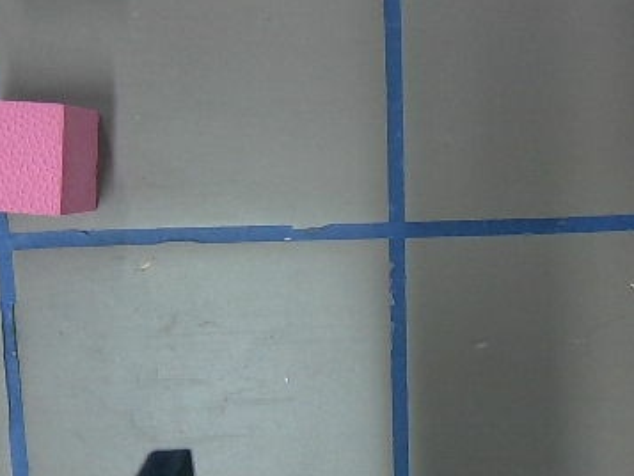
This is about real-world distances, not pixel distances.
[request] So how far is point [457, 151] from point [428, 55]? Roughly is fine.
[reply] 6 centimetres
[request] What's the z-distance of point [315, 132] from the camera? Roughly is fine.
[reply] 50 centimetres
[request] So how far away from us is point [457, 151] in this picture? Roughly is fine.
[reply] 50 centimetres
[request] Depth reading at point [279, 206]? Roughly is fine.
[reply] 51 centimetres
